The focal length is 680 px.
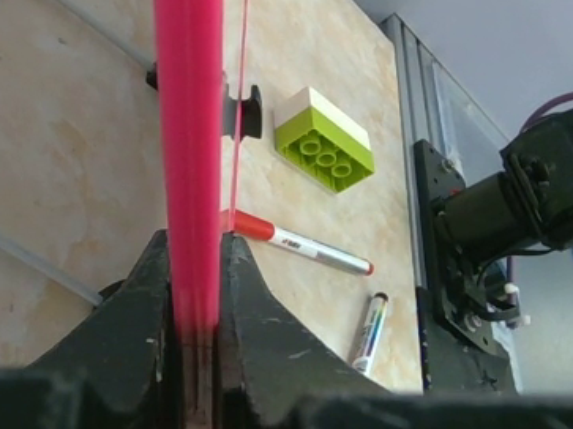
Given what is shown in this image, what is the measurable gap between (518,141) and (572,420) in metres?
0.52

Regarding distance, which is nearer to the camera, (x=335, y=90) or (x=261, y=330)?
(x=261, y=330)

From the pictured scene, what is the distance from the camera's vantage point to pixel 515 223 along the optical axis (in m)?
0.53

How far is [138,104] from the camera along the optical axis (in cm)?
34.9

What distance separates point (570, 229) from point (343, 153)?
0.17 m

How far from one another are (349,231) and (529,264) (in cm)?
32.3

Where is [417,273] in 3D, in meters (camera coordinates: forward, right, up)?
(0.522, 0.094, -0.043)

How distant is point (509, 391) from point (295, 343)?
0.49 metres

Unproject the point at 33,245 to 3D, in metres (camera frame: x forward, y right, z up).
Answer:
(0.258, -0.099, -0.012)

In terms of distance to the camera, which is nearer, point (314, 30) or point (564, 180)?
point (564, 180)

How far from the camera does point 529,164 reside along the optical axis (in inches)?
20.30

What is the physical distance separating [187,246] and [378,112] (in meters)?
0.54

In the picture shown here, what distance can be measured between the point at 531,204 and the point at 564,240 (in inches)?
1.30

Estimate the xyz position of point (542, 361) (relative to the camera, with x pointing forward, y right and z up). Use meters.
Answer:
(0.627, 0.216, -0.125)

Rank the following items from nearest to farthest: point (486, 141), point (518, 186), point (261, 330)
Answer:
point (261, 330) < point (518, 186) < point (486, 141)

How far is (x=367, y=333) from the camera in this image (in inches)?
16.35

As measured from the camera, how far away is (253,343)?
92 mm

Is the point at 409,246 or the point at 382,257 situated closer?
the point at 382,257

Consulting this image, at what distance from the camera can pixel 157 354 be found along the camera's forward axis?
86 millimetres

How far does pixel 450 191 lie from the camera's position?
0.62m

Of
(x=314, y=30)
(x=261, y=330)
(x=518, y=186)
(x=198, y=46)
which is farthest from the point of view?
(x=314, y=30)

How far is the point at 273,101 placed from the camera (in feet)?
1.54

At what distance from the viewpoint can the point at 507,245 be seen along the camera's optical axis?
21.43 inches
